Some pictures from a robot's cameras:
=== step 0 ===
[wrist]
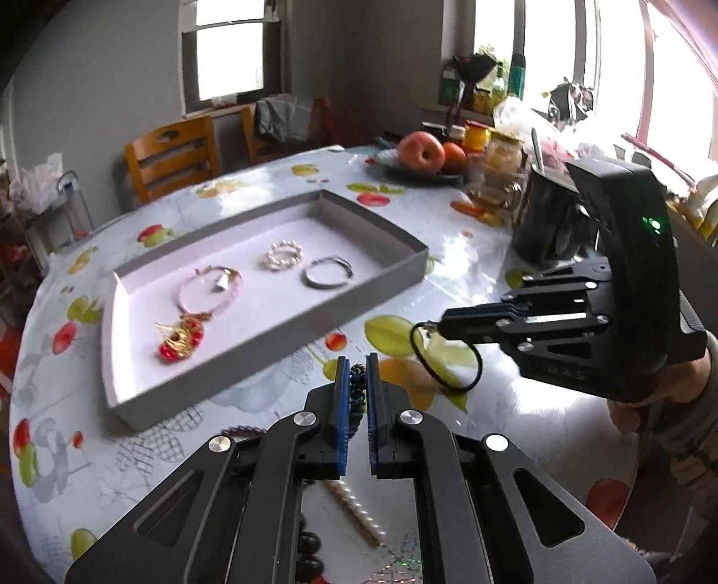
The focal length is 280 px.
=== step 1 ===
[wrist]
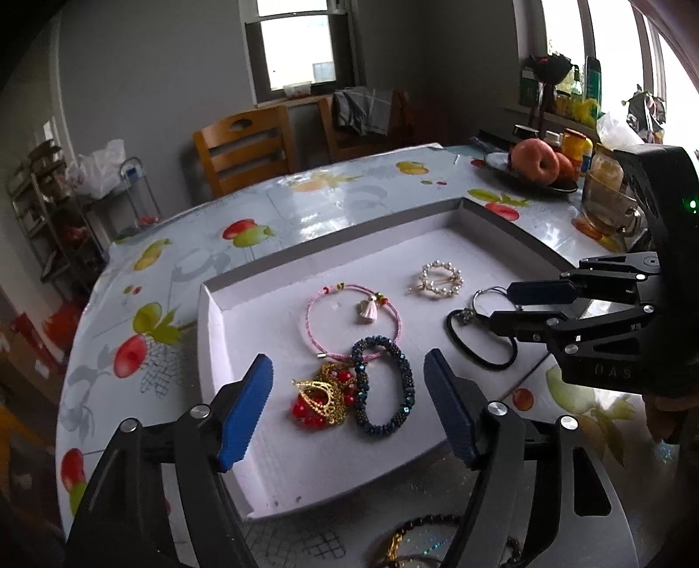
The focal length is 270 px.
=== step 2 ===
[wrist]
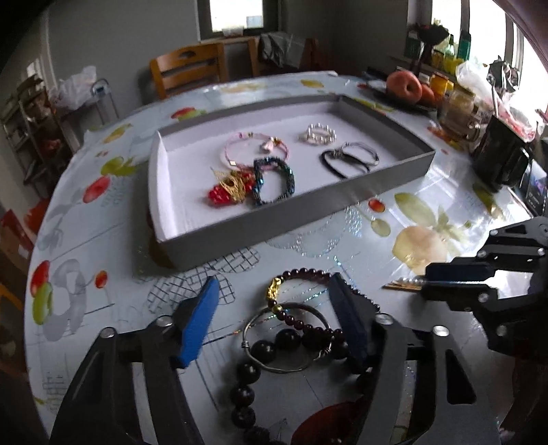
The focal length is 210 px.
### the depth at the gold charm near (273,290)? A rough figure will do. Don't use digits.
Twelve centimetres.

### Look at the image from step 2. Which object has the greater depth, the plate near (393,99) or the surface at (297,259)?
The plate near (393,99).

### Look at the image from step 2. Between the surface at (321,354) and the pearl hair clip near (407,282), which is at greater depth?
The pearl hair clip near (407,282).

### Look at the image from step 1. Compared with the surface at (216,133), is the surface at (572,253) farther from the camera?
No.

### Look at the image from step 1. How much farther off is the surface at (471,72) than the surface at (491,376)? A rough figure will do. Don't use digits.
Sixty-four centimetres.

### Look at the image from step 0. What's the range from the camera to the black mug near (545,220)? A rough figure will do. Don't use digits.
Twenty-six centimetres.

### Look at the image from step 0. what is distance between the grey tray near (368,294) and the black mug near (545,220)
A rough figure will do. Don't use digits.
Twenty-three centimetres.

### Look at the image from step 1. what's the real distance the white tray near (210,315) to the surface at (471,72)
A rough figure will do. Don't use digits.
One hundred thirty-two centimetres.

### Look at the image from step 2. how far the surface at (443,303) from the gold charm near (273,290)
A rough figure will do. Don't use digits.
Thirteen centimetres.

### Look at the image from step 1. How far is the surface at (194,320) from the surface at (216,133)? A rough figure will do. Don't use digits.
Ninety-nine centimetres.

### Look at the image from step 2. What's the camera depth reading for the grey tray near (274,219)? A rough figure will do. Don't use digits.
Fourteen centimetres.

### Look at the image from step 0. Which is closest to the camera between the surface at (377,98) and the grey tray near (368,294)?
The grey tray near (368,294).

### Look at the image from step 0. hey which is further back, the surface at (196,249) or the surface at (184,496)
The surface at (196,249).

